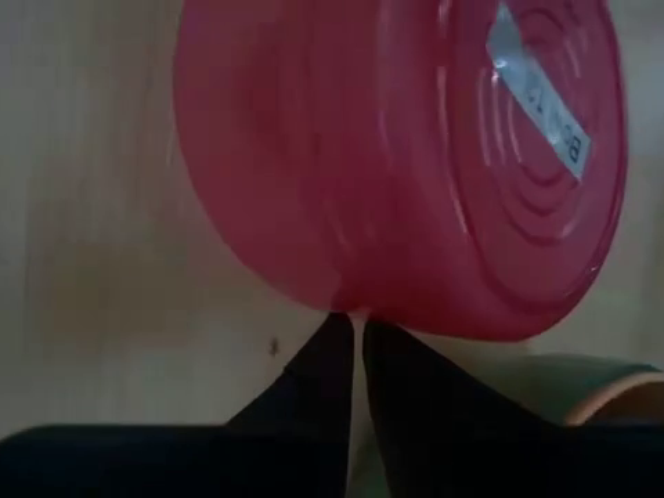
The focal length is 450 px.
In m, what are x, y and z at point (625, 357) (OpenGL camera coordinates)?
(0.183, -0.068, -0.280)

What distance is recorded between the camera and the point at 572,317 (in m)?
0.241

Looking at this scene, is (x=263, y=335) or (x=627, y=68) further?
(x=627, y=68)

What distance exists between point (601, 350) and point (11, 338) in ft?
0.932

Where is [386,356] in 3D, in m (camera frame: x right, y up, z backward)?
(0.010, -0.021, -0.086)

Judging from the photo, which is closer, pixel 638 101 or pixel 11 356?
pixel 11 356

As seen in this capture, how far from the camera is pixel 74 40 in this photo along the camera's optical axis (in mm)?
109

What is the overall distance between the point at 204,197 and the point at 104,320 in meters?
0.041

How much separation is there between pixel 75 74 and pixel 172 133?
0.026 m

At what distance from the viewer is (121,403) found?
11.3 cm

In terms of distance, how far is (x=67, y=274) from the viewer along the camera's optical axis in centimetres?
11.0

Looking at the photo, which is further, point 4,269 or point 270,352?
point 270,352

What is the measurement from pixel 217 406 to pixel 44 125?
3.40 inches

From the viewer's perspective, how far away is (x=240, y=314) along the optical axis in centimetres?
13.3

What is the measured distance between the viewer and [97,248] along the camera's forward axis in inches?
4.49

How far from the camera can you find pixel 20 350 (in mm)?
105

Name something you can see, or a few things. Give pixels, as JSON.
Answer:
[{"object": "red bowl", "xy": [403, 152]}]

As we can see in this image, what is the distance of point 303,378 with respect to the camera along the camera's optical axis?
7.0 cm
